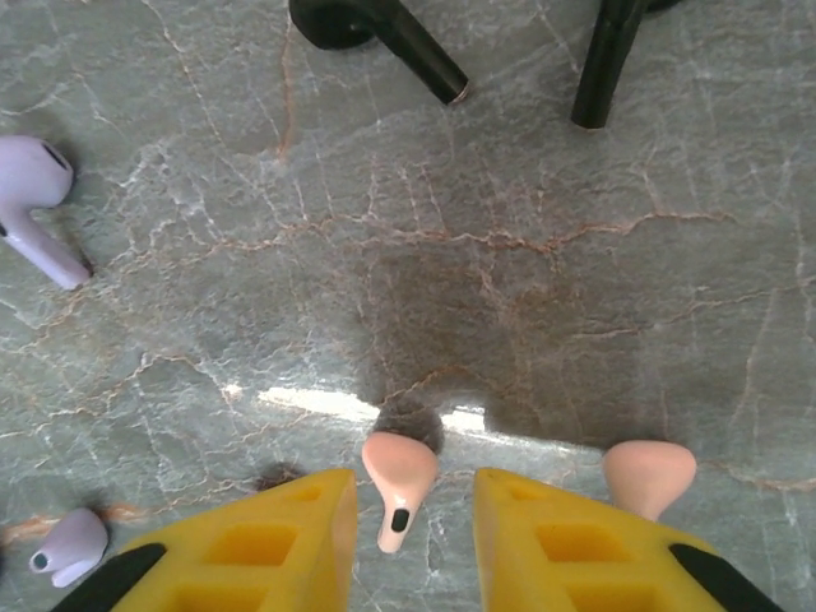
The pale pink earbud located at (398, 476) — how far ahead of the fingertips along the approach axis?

I'd say 1.0 cm.

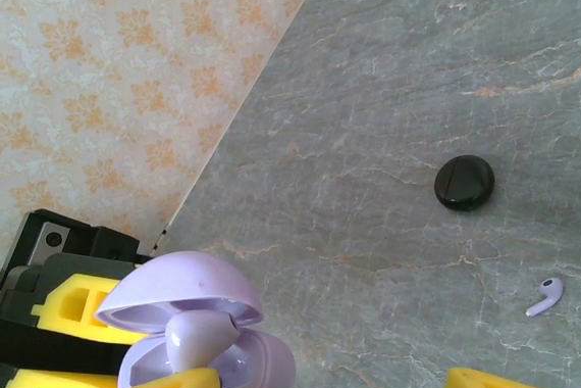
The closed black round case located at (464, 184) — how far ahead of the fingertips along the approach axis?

I'd say 24.5 cm.

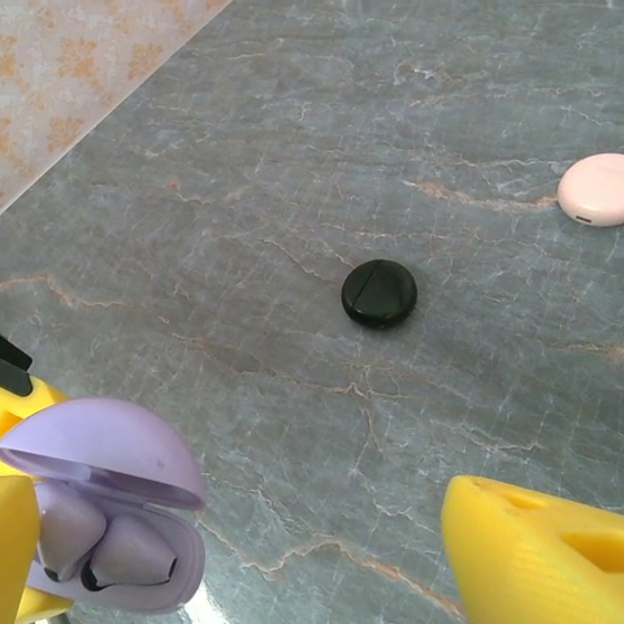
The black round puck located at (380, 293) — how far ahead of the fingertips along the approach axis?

I'd say 23.5 cm.

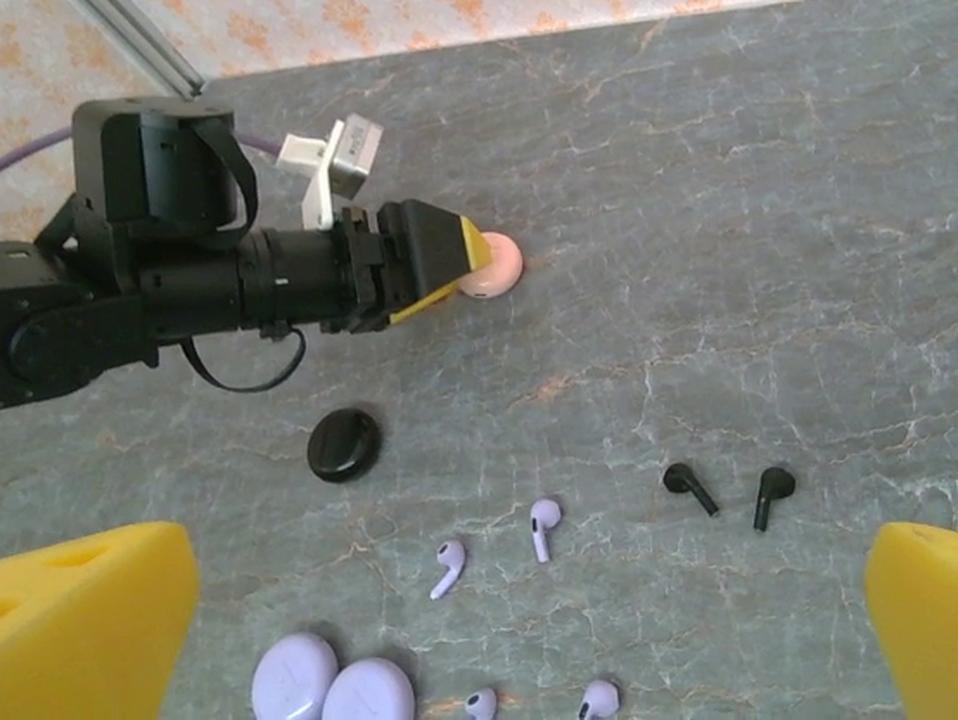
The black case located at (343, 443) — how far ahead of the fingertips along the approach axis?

I'd say 27.7 cm.

